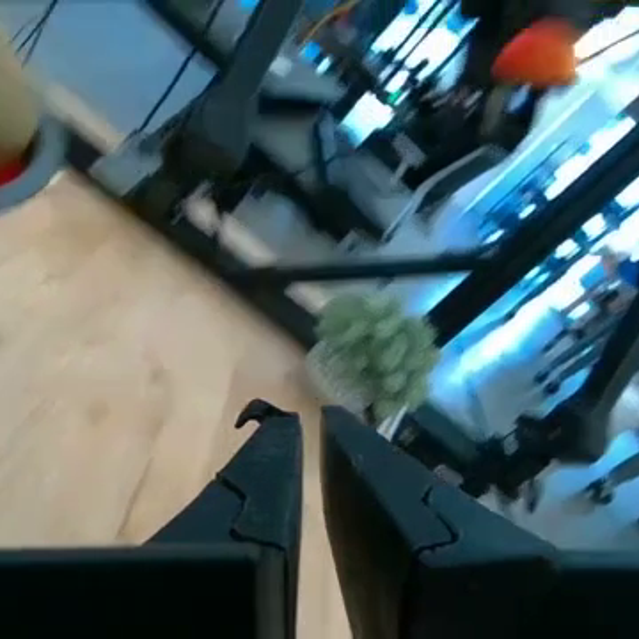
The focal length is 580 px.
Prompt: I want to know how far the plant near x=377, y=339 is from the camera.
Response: approx. 59.9 centimeters

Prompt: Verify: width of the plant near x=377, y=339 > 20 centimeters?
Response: no

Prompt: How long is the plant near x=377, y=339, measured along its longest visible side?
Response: approx. 14.3 centimeters

